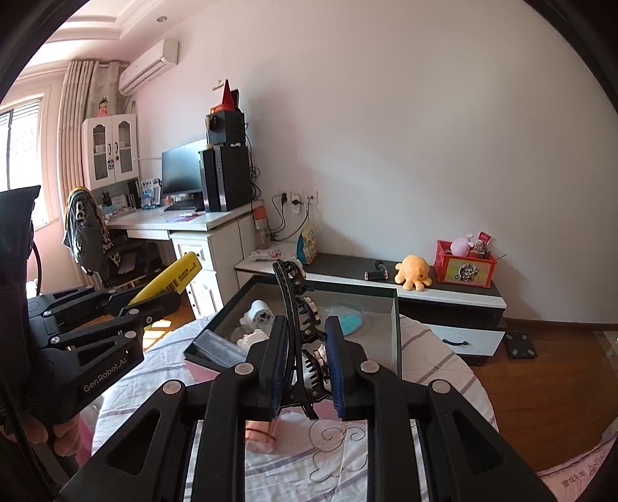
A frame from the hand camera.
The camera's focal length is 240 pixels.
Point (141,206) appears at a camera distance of 196.4 centimeters.
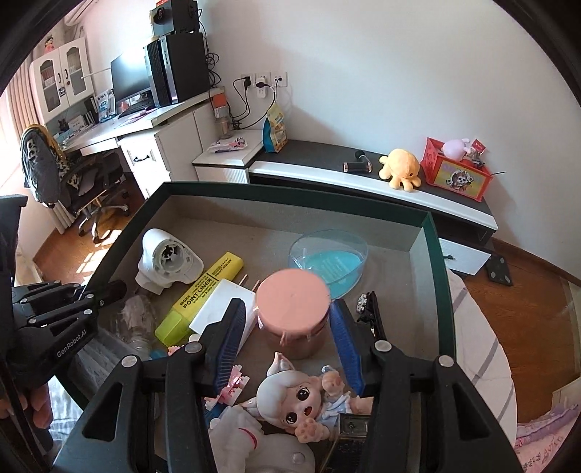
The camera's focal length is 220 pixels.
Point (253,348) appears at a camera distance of 15.3 centimeters.
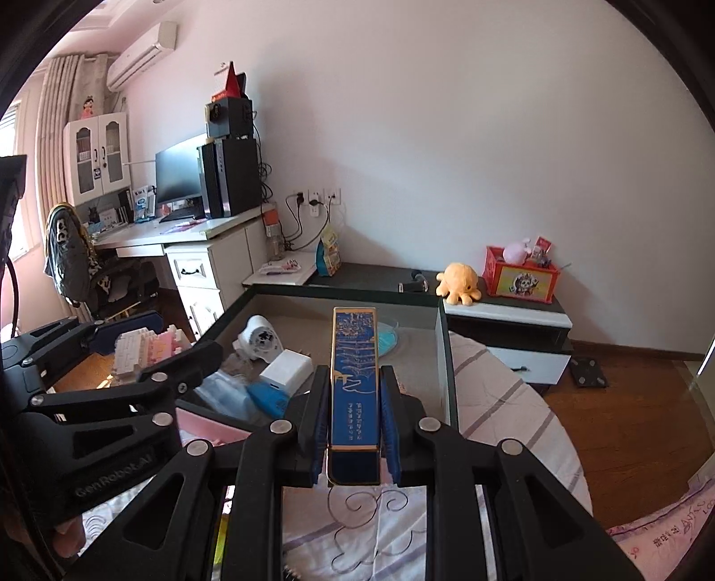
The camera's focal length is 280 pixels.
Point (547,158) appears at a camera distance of 90.2 centimeters.
